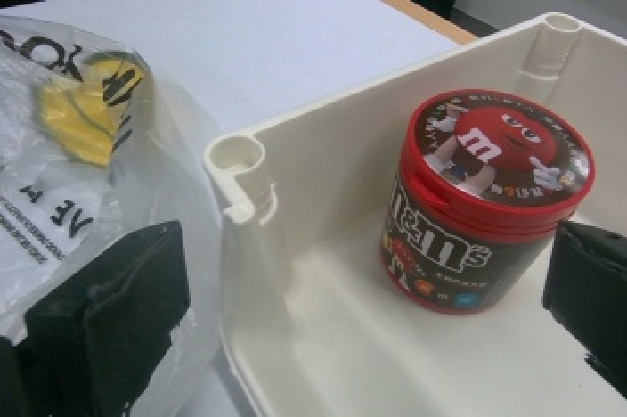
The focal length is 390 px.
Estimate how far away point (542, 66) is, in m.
0.20
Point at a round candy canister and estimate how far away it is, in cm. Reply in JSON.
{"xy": [497, 175], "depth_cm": 12.3}
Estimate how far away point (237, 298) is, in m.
0.12
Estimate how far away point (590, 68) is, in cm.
18.9
